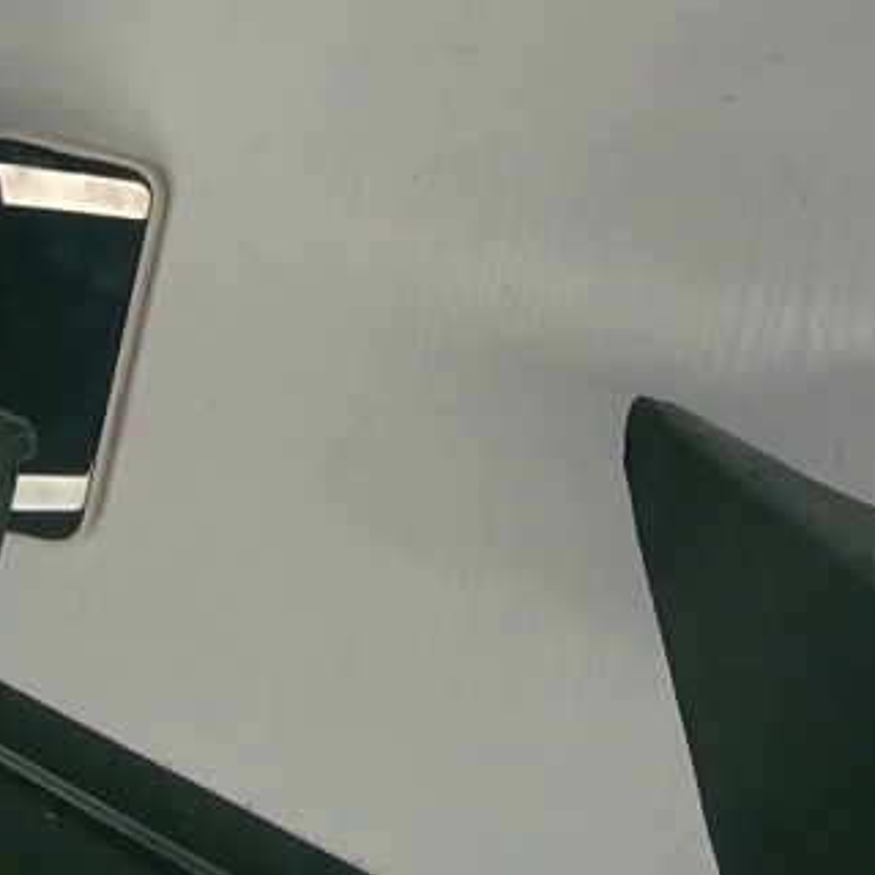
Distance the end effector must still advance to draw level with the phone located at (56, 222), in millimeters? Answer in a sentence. Ignoring sideways offset, the phone located at (56, 222) is ahead of the fingertips along the approach axis by 204 mm.
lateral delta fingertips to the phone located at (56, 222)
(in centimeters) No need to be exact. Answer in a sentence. The TCP must translate sideways to align with the phone located at (56, 222), by 10 cm left.
